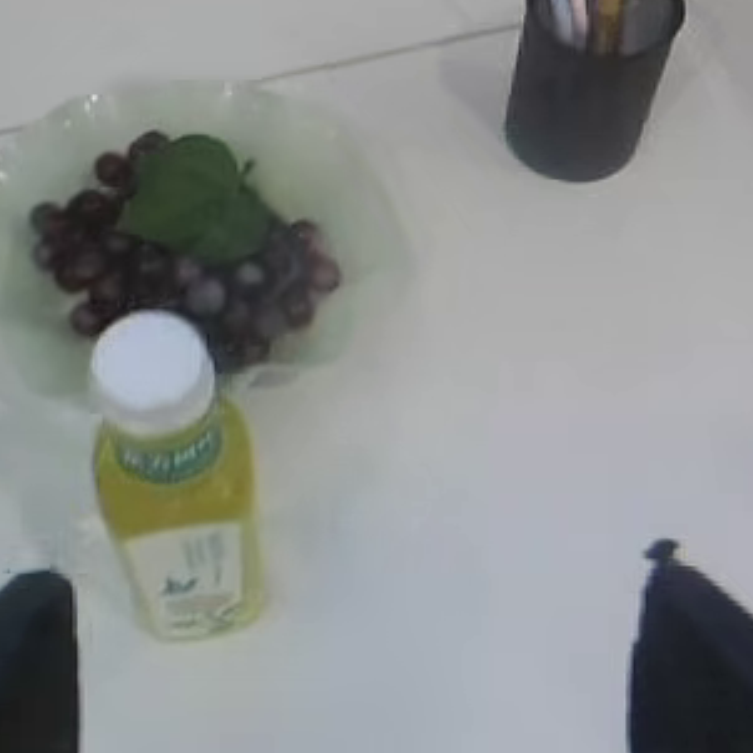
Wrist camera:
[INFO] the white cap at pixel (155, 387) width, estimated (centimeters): 4.0
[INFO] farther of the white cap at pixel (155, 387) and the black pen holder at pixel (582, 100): black pen holder
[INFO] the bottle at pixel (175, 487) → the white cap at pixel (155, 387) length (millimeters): 58
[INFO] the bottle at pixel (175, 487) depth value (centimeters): 44.8
